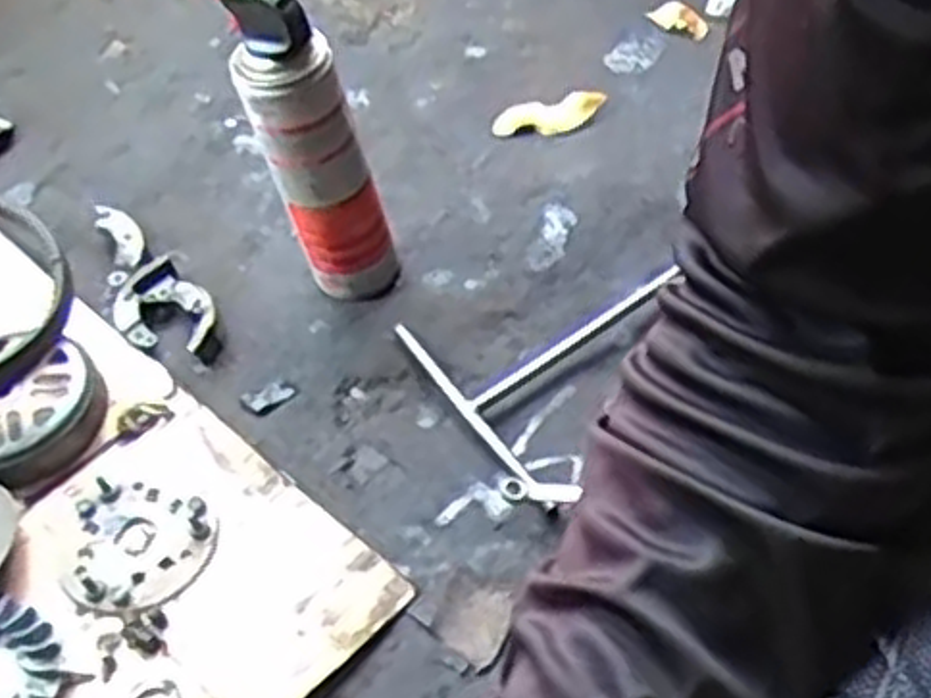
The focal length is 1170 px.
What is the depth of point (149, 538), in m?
0.757
